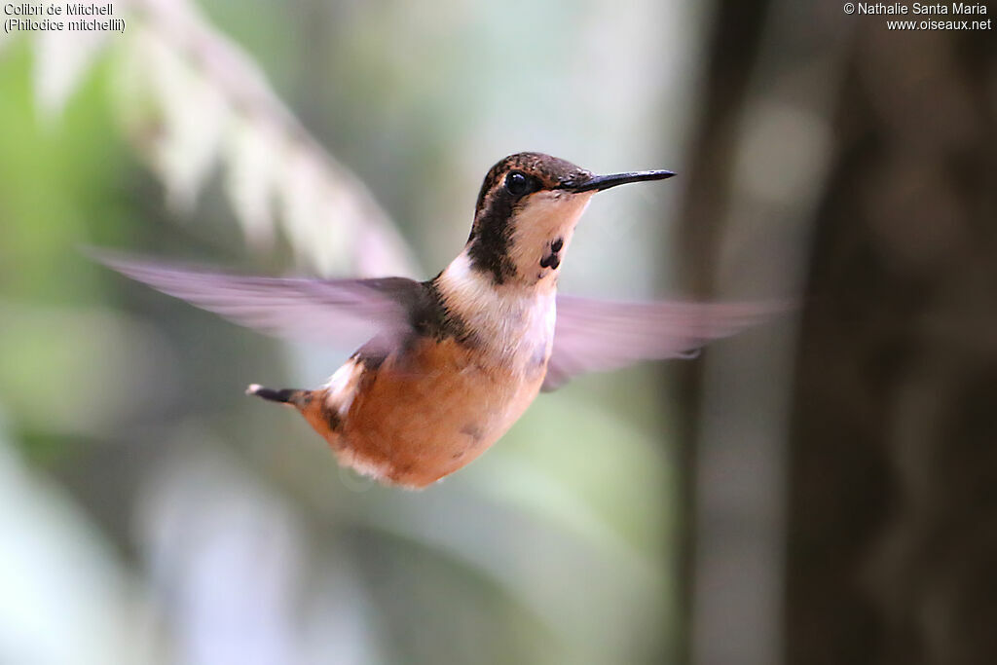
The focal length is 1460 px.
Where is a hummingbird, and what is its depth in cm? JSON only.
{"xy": [457, 327], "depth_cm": 15.9}
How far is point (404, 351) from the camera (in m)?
0.163
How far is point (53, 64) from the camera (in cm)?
23.3
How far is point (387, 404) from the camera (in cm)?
16.7
